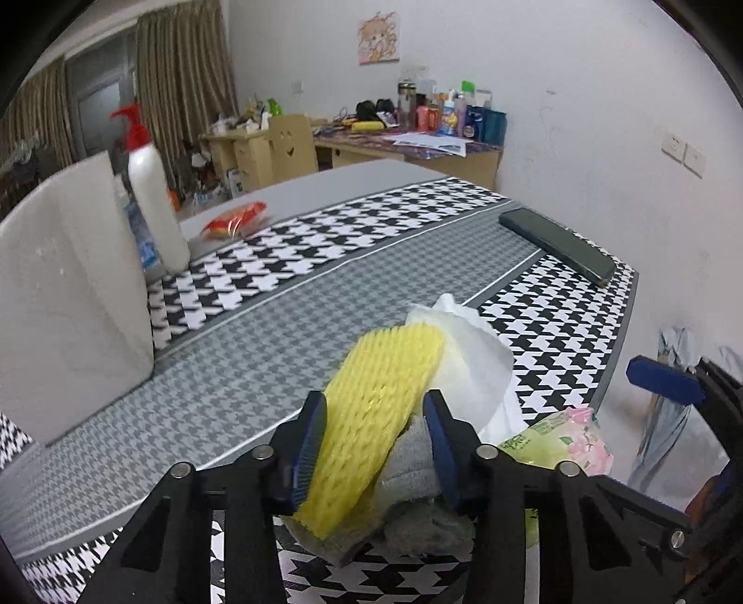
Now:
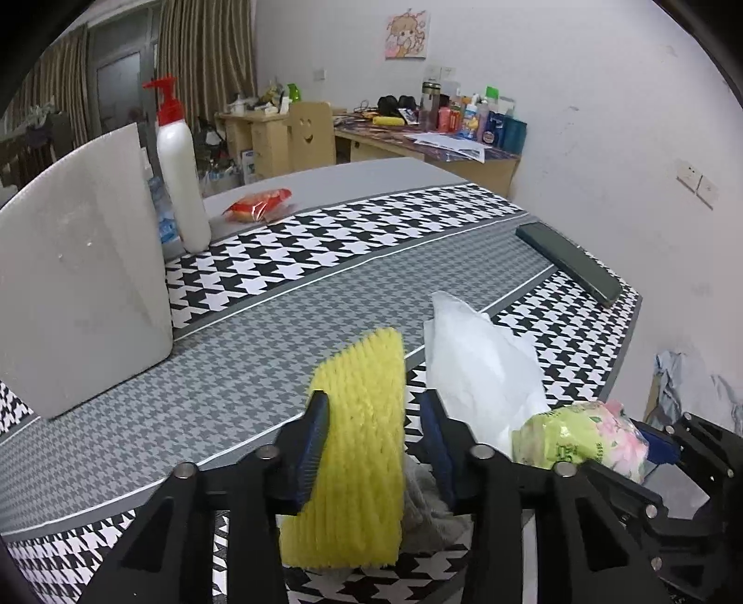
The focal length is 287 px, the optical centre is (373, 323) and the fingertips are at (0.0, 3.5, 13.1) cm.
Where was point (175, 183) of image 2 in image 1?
[148, 207]
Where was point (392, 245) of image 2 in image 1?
[368, 246]
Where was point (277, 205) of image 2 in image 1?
[252, 219]
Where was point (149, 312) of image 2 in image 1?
[124, 335]
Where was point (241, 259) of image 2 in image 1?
[218, 275]
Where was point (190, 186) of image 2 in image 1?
[163, 208]
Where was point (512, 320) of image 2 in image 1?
[498, 310]
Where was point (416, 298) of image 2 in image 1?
[393, 297]
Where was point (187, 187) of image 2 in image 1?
[160, 209]
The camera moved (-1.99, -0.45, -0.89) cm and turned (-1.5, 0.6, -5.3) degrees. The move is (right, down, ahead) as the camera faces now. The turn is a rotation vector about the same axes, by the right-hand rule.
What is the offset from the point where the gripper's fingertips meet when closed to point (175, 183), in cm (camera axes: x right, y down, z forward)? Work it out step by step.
In image 1: (148, 207)
Lens distortion: too large to triangulate
Depth ≈ 20.0 cm
Right of the camera ≈ -18.9 cm
Down from the camera ≈ -13.3 cm
Offset = (right, down, depth) - fingertips = (-18.9, -13.3, 20.0) - (0.0, 3.5, 13.1) = (-18.9, -16.8, 6.9) cm
Between the fingers? no
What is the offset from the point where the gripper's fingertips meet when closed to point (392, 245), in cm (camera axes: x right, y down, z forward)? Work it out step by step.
In image 1: (368, 246)
Lens distortion: small
Corrected for the turn = (368, 246) rotated by (1.5, -0.6, 5.3) degrees = (372, 238)
Shift in x = 372 - 392 = -20 px
Pixels from centre = 372 - 373 = -1 px
Depth = (focal length · move right - pixels from centre · move ahead) / shift = (287 · (-1.99) - (-1) · (-0.89)) / (-20) = (-571.13 - 0.89) / (-20) = -572.02 / (-20) = 28.6 cm
Right of the camera ≈ 1.9 cm
Down from the camera ≈ -8.0 cm
Offset = (right, down, depth) - fingertips = (1.9, -8.0, 28.6) - (0.0, 3.5, 13.1) = (1.9, -11.5, 15.5) cm
Between the fingers? no
